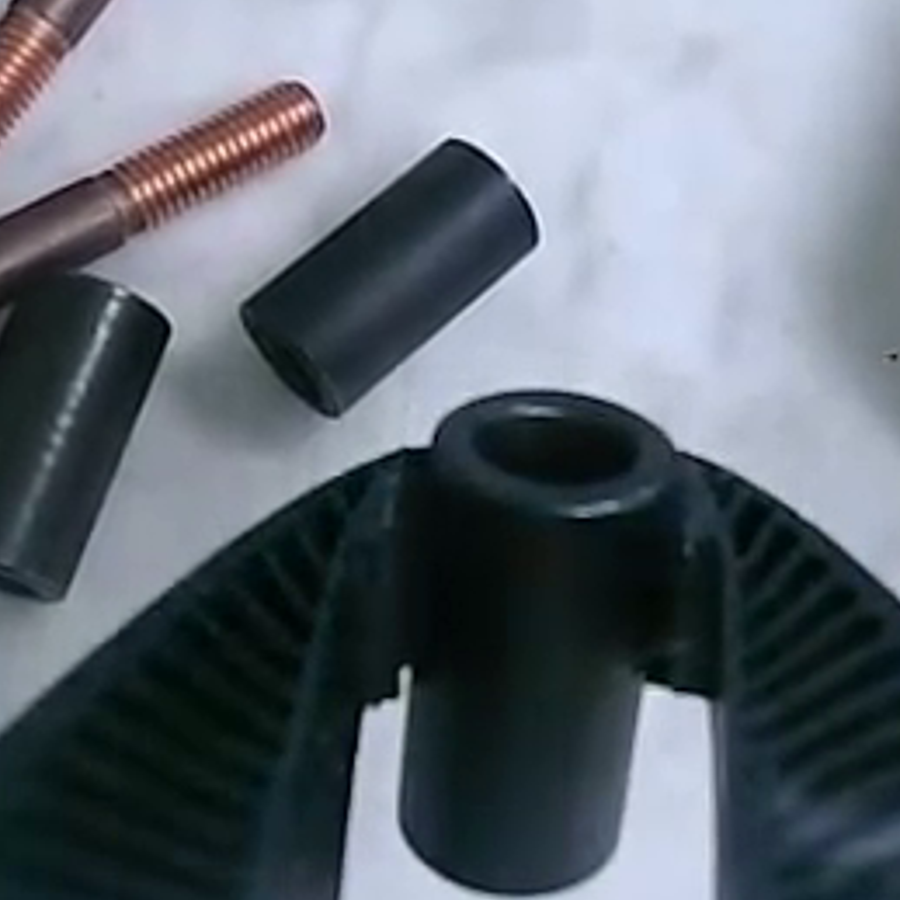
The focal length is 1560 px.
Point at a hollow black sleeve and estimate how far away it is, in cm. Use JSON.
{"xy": [536, 672], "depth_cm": 12.1}
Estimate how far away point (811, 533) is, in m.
0.120
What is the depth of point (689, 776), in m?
0.184
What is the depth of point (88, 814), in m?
0.089
